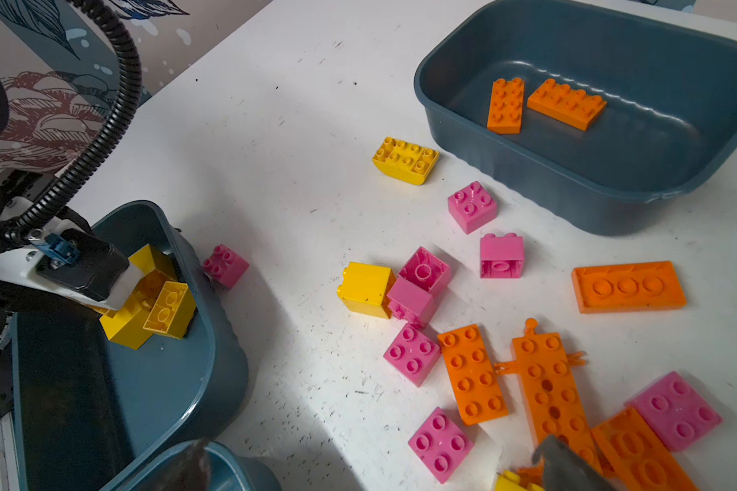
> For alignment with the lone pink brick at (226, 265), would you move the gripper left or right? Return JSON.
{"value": "left"}
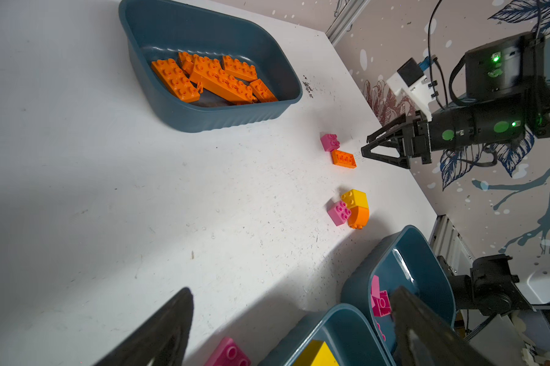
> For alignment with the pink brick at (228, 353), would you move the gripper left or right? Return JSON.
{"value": "left"}
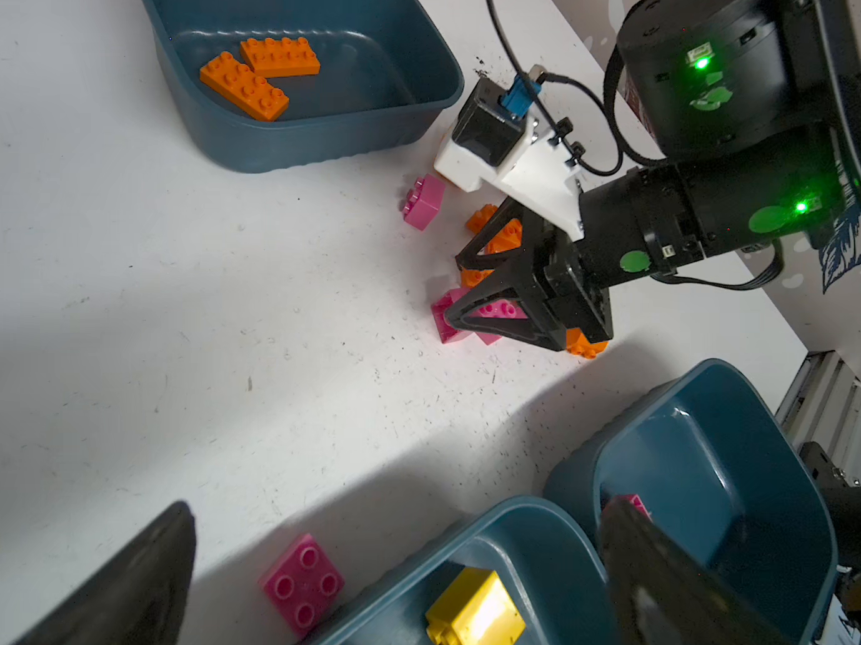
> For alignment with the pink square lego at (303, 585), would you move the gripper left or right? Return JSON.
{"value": "left"}
